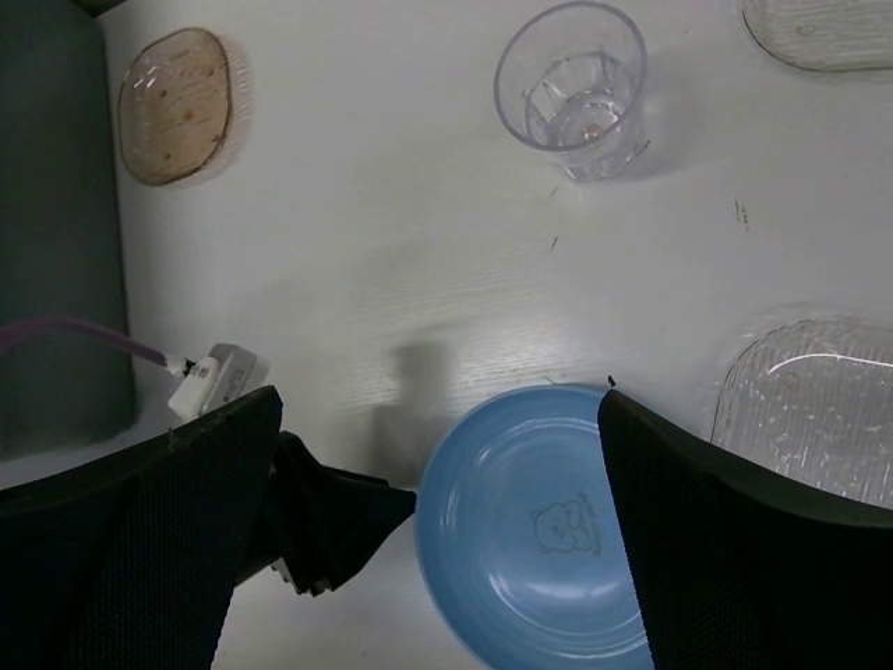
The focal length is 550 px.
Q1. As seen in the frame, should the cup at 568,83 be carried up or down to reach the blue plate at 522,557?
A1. down

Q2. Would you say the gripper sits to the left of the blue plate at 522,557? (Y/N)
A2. Y

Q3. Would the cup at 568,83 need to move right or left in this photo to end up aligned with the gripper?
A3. left

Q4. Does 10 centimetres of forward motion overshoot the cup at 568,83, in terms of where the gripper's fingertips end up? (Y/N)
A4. N

